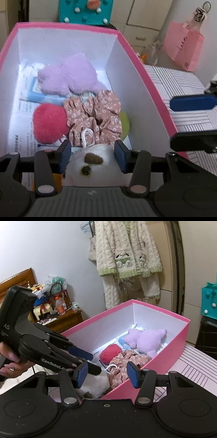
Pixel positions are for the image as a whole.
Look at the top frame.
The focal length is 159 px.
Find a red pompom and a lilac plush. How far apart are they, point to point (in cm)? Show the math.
Red pompom: pixel (50, 123), depth: about 21.8 cm
Lilac plush: pixel (68, 75), depth: about 26.4 cm
Difference in the image plane: about 7.9 cm
Depth difference = 26.4 - 21.8 = 4.6 cm
Distance = sqrt(difference in the image plane^2 + depth difference^2) = sqrt(7.9^2 + 4.6^2) = 9.1 cm
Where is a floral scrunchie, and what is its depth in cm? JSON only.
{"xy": [95, 118], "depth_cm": 22.8}
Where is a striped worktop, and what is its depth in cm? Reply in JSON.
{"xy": [180, 82], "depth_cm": 43.9}
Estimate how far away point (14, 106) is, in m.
0.258
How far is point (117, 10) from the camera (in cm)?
94.9
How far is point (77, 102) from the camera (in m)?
0.248
